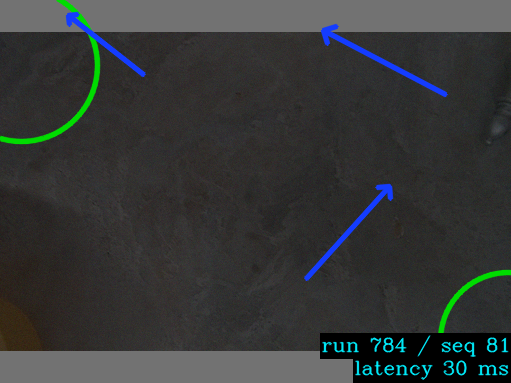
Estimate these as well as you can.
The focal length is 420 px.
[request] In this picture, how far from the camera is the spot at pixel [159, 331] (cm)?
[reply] 23.7 centimetres
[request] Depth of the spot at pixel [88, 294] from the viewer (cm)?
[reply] 23.8 centimetres
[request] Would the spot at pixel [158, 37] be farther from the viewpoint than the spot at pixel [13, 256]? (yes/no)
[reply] Yes
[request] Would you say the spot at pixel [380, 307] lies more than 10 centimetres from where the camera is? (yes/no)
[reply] Yes
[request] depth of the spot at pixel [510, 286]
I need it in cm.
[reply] 25.8 centimetres
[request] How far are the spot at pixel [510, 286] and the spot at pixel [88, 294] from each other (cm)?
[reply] 24.9 centimetres
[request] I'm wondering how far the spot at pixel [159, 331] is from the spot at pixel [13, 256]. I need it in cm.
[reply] 9.9 centimetres
